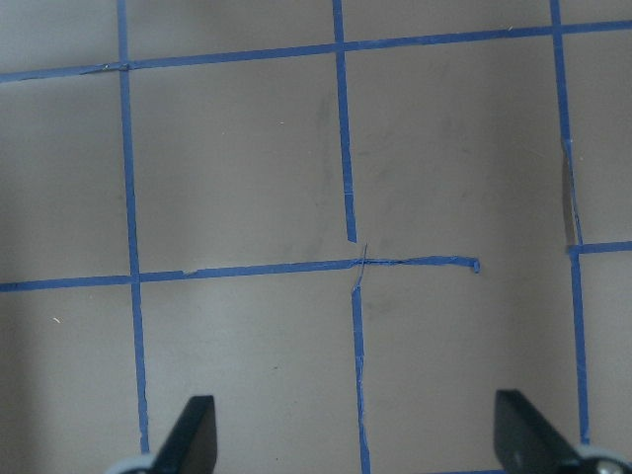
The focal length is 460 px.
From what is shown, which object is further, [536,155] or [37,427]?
[37,427]

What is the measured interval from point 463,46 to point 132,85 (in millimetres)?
367

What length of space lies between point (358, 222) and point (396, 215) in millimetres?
42

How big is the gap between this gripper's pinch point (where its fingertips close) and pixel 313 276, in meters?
0.352

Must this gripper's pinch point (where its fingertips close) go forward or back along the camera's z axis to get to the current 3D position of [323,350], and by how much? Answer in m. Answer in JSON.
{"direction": "forward", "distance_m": 0.354}

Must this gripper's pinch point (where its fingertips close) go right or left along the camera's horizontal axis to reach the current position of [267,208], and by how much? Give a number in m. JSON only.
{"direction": "left", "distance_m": 0.068}

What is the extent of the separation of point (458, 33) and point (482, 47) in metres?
0.030

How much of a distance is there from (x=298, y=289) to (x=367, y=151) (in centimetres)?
17.1

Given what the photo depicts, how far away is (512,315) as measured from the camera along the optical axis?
50.4 centimetres

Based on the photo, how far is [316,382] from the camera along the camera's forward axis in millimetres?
516

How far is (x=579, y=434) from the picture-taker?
19.86 inches

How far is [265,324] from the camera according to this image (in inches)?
20.31

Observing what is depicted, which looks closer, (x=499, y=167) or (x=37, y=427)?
(x=499, y=167)

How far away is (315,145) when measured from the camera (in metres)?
0.507

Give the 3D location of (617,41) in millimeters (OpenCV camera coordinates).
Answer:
(323, -212, 490)

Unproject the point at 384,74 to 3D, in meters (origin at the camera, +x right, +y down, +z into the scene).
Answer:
(0.073, -0.179, 0.501)

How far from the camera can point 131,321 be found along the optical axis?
52.2cm

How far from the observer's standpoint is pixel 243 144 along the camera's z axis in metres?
0.510

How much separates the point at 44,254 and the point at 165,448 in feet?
1.621

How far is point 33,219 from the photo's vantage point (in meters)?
0.523

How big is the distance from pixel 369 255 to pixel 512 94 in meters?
0.233

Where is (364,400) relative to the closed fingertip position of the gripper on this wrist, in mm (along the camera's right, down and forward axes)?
(41, 124, 354)

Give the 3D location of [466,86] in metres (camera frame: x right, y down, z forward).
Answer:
(0.162, -0.165, 0.498)

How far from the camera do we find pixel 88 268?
1.713 ft
